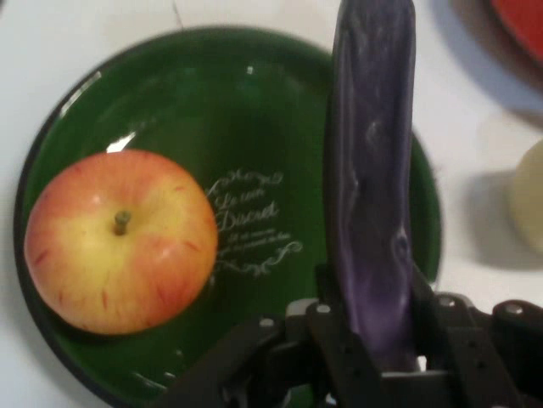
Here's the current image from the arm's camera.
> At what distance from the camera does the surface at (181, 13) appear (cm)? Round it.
34 cm
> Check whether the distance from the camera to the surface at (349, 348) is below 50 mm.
No
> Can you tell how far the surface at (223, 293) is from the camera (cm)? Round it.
28 cm
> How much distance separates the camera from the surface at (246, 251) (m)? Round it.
0.29 m
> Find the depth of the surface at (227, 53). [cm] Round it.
32 cm
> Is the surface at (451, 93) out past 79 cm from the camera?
No
